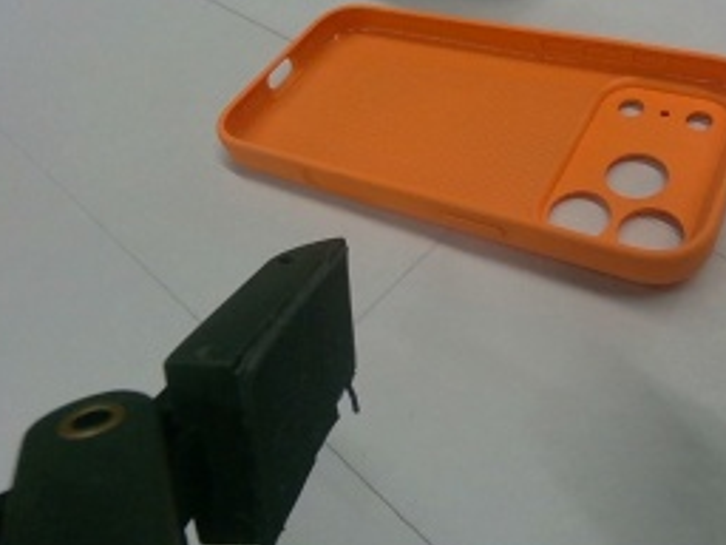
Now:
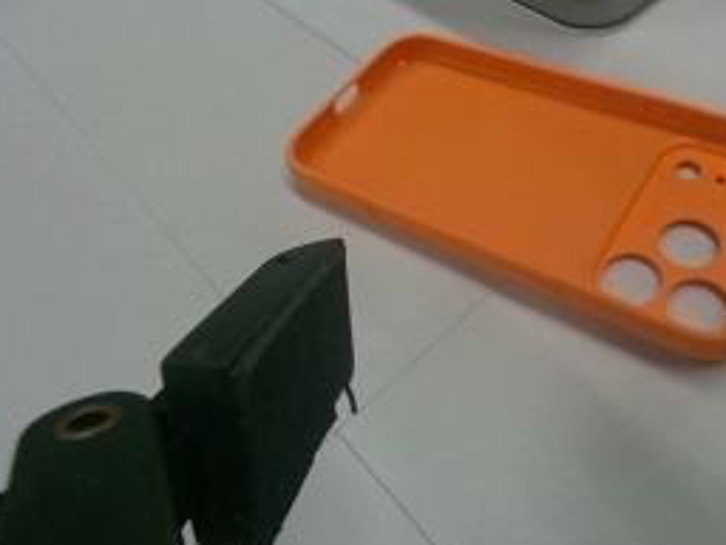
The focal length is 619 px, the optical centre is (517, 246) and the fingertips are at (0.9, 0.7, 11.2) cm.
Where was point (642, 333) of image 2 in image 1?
[594, 265]
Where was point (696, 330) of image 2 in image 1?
[649, 251]
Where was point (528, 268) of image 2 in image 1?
[471, 210]
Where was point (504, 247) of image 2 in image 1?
[448, 198]
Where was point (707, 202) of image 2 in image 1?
[652, 136]
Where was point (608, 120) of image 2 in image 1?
[547, 69]
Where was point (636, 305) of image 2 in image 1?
[588, 237]
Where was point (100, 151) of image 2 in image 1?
[24, 148]
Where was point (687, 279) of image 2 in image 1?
[637, 210]
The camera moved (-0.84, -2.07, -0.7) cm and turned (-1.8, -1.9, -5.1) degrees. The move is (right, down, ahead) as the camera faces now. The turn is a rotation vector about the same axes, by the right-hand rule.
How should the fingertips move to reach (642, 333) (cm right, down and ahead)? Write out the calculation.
In image 1: (594, 265)
Lens distortion: small
With the camera's turn undone = (594, 265) rotated by (1.8, 1.9, 5.1) degrees = (614, 253)
Parallax in y = 253 − 333 = -80 px
Pixels from centre = 253 − 246 = 7 px
Depth = (focal length × move down − pixels from centre × move ahead) ÷ parallax = (619 × (-2.07) − 7 × (-0.7)) ÷ (-80) = (-1281.33 − (-4.9)) ÷ (-80) = -1276.43 ÷ (-80) = 16.0 cm
Right of the camera = (x − centre x) × depth ÷ focal length = (642 − 517) × 16.0 ÷ 619 = 3.2 cm
Down from the camera = (y − centre y) × depth ÷ focal length = (333 − 246) × 16.0 ÷ 619 = 2.2 cm
From the fingertips = (right, down, depth) − fingertips = (3.2, 2.2, 16.0) − (0.9, 0.7, 11.2) = (2.3, 1.5, 4.8) cm
Between the fingers? no
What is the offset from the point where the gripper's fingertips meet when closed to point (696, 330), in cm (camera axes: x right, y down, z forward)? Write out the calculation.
In image 1: (649, 251)
Lens distortion: small
With the camera's turn undone = (649, 251) rotated by (1.8, 1.9, 5.1) degrees = (670, 244)
Parallax in y = 244 − 330 = -86 px
Pixels from centre = 244 − 246 = -2 px
Depth = (focal length × move down − pixels from centre × move ahead) ÷ parallax = (619 × (-2.07) − (-2) × (-0.7)) ÷ (-86) = (-1281.33 − 1.4) ÷ (-86) = -1282.73 ÷ (-86) = 14.9 cm
Right of the camera = (x − centre x) × depth ÷ focal length = (696 − 517) × 14.9 ÷ 619 = 4.3 cm
Down from the camera = (y − centre y) × depth ÷ focal length = (330 − 246) × 14.9 ÷ 619 = 2.0 cm
From the fingertips = (right, down, depth) − fingertips = (4.3, 2.0, 14.9) − (0.9, 0.7, 11.2) = (3.4, 1.3, 3.7) cm
Between the fingers? no
